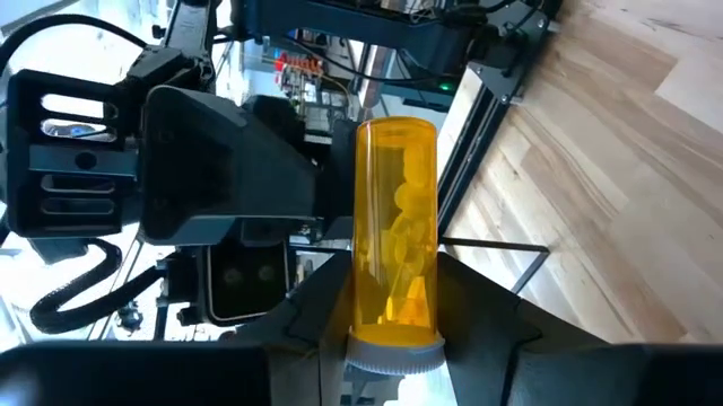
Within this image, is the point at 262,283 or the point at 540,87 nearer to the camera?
the point at 262,283

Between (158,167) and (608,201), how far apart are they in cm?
42.0

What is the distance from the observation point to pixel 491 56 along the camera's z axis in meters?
0.523

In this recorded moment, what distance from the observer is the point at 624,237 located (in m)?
0.364

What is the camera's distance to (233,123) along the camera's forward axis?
0.137m

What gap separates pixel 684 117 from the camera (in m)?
0.319

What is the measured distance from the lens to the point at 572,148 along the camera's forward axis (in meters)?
0.440

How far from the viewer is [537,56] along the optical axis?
0.512m

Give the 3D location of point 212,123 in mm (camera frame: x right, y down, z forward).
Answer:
(-56, -31, 136)

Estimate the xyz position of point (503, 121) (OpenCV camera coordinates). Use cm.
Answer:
(22.3, -13.6, 58.4)

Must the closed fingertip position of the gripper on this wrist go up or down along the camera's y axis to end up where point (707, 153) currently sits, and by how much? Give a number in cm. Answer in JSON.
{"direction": "up", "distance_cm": 6.2}

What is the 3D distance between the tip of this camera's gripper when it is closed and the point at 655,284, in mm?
343

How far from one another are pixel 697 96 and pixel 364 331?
15.04 inches

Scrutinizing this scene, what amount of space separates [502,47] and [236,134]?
489 mm

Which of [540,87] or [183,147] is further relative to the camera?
[540,87]

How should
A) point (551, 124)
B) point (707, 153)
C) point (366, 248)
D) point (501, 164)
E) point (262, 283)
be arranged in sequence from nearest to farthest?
point (366, 248)
point (262, 283)
point (707, 153)
point (551, 124)
point (501, 164)

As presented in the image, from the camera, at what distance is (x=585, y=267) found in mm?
406

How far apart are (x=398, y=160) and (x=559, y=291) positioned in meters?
0.427

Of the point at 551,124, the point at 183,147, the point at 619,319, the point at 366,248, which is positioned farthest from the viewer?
the point at 551,124

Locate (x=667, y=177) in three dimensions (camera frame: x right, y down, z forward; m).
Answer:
(0.275, -0.026, 0.328)

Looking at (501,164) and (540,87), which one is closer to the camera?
(540,87)

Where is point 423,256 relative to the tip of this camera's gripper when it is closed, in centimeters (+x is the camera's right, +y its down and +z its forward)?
(0.5, -0.6, -1.7)

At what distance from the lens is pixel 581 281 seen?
0.412 m

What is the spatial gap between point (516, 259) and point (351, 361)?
19.39 inches

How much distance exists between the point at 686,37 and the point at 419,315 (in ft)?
1.316

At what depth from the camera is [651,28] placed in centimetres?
35.4

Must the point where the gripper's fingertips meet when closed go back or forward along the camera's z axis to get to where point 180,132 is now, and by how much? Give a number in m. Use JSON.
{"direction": "forward", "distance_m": 0.025}
